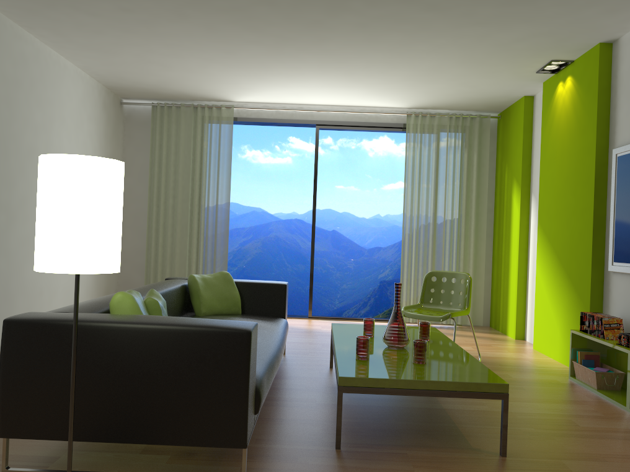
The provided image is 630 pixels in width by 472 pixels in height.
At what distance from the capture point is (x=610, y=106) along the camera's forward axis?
14.2 feet

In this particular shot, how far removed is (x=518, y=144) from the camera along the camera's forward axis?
607 cm

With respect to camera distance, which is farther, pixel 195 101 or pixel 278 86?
pixel 195 101

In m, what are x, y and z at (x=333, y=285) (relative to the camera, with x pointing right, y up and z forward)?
(0.45, -1.18, 13.04)

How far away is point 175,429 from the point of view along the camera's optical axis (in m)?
2.20

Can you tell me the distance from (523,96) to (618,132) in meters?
1.92

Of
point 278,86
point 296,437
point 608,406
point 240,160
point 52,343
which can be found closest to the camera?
point 52,343

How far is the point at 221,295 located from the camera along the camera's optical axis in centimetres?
430

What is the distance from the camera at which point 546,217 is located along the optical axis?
5.23 m

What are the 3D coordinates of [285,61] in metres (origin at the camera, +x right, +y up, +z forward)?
(-0.27, 1.62, 5.09)

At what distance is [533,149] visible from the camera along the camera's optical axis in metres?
5.89

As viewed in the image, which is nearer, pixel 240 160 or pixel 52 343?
pixel 52 343

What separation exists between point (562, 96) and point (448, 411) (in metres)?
3.22

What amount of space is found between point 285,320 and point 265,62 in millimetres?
2443

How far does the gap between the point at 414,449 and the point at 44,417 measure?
1.66m

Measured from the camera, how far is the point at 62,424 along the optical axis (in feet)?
7.22

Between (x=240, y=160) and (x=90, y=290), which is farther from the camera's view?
(x=240, y=160)

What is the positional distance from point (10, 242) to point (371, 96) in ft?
12.9

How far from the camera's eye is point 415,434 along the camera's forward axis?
2.86 m

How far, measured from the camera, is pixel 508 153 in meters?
6.37

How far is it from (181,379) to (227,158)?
190 inches

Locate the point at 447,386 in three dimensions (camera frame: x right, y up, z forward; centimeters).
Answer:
(63, -71, 261)

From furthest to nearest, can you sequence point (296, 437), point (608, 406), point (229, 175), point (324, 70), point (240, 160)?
point (240, 160) → point (229, 175) → point (324, 70) → point (608, 406) → point (296, 437)
